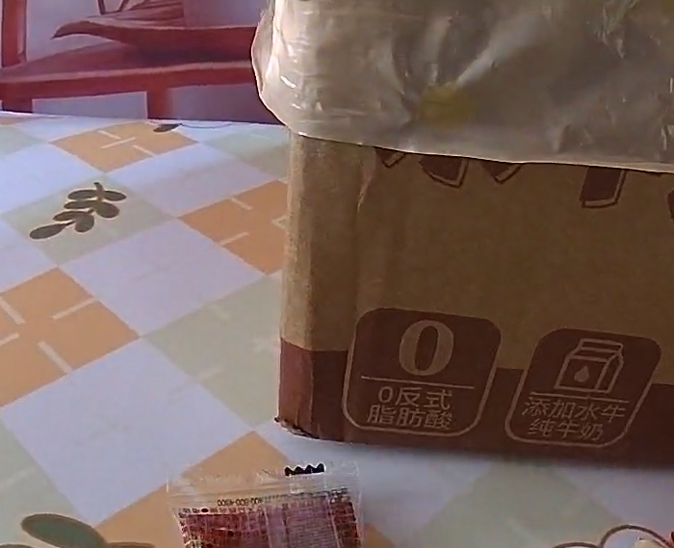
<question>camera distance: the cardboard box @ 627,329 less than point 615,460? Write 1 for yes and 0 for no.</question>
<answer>1</answer>
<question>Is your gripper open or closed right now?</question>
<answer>Can't tell; gripper not in view</answer>
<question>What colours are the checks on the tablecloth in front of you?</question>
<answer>Orange, white and pale green</answer>
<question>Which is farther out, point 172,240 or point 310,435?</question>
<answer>Point 172,240.</answer>
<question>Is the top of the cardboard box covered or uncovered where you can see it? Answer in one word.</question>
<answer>Covered</answer>
